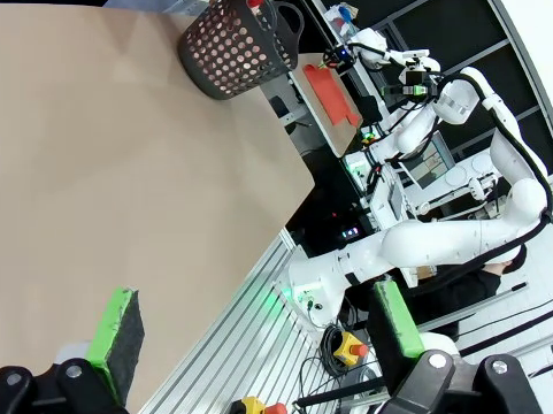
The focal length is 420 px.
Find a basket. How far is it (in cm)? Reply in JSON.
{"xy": [232, 45], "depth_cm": 83.0}
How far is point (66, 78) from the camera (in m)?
0.581
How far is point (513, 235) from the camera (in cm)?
82.7
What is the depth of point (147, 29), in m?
0.842
